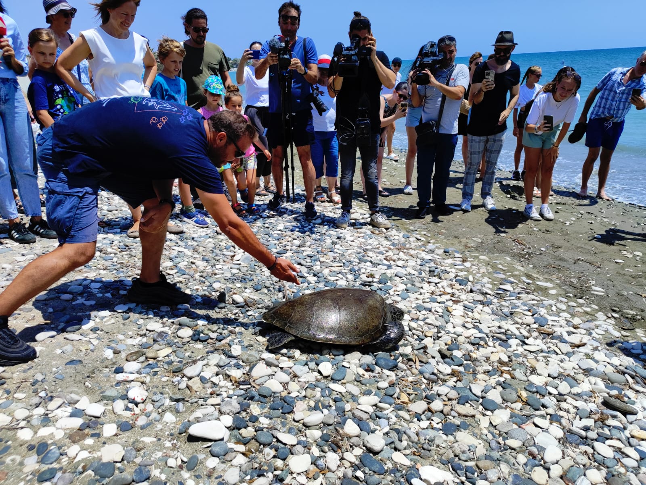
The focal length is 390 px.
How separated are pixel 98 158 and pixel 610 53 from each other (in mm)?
99935

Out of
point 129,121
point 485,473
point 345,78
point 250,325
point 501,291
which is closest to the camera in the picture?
point 485,473

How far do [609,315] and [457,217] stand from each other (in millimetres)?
3174

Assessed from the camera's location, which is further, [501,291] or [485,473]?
[501,291]

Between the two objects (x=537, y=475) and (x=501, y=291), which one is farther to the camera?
(x=501, y=291)

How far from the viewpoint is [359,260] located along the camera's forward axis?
5098mm

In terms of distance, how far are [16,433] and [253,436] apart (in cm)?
142

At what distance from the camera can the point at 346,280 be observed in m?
4.56

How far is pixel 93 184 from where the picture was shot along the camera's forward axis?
312cm

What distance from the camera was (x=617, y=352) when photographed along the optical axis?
11.8ft

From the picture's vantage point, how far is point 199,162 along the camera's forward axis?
2.90 metres

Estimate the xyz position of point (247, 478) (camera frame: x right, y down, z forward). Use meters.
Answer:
(-0.44, 1.36, 2.25)

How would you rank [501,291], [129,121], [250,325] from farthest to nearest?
[501,291], [250,325], [129,121]

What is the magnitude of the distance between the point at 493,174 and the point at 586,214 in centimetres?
196

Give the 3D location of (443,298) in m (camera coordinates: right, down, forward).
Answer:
(1.33, 0.62, 4.32)

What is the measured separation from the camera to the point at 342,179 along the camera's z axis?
618 cm

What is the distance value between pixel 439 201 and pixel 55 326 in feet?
19.6

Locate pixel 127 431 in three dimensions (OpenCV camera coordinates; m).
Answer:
(-1.24, 1.19, 2.48)

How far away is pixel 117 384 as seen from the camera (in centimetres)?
284

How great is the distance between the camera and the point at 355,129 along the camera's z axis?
229 inches

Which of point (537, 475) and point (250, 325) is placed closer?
point (537, 475)

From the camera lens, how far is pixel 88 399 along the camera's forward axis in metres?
2.66

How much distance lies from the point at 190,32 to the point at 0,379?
215 inches
